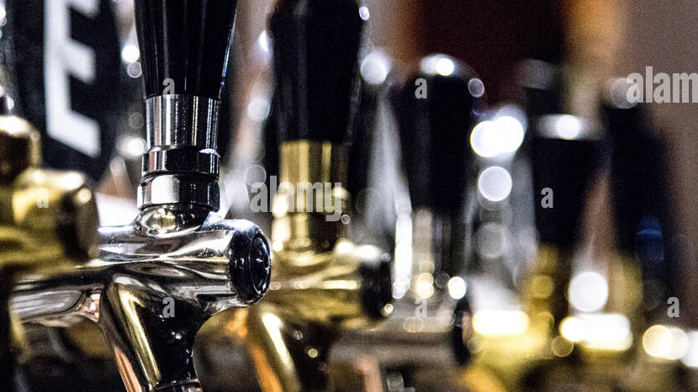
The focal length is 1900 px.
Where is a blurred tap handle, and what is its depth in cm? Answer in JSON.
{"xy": [641, 192], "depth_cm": 91.4}
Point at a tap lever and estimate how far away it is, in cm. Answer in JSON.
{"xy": [186, 3], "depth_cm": 55.2}
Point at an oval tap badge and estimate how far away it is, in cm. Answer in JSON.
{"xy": [55, 35], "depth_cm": 65.7}
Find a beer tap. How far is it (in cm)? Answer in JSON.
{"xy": [171, 218], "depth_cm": 55.2}
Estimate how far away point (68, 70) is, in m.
0.66
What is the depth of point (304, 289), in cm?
62.6
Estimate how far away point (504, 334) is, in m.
0.81
